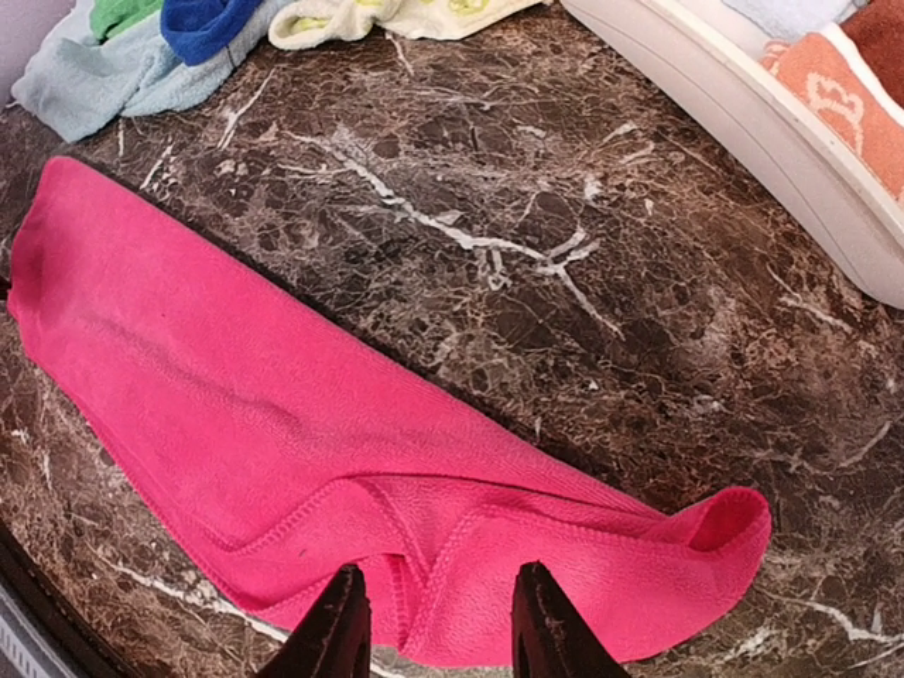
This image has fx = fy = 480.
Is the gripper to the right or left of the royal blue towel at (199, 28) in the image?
Right
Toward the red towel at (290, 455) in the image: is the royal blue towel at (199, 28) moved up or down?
Down
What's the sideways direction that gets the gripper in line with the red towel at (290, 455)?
Left
